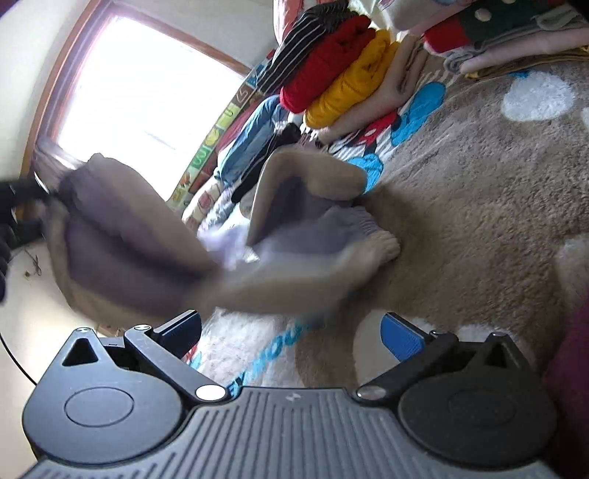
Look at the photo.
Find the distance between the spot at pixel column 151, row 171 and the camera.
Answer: The camera is 1.86 m from the spot at pixel column 151, row 171.
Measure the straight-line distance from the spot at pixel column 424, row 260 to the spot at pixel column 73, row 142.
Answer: Approximately 2.60 m.
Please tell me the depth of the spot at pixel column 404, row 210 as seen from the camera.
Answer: Its depth is about 0.21 m.
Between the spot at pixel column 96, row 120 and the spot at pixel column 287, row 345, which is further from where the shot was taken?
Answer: The spot at pixel column 96, row 120 is deeper.
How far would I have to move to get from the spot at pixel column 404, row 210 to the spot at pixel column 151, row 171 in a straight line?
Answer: About 2.10 m apart.
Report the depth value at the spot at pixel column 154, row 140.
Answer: The camera is 1.76 m from the spot at pixel column 154, row 140.
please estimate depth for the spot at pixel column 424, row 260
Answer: Maybe 0.17 m.
